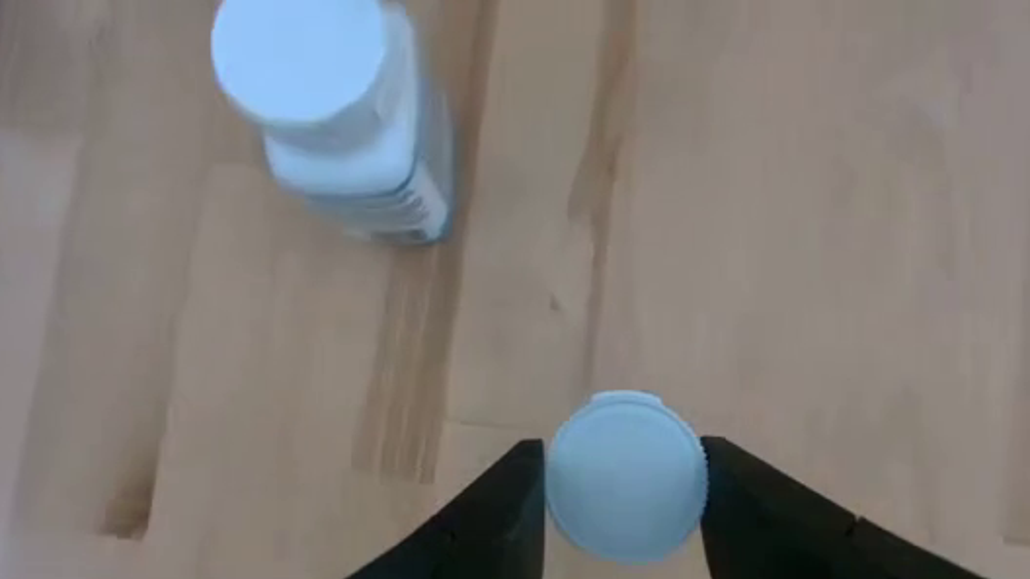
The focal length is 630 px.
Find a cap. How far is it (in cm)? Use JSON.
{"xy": [625, 457], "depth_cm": 9.9}
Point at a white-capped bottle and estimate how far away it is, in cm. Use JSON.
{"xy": [322, 77], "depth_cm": 13.4}
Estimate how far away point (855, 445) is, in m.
0.206
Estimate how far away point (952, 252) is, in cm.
21.0
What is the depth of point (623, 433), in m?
0.099
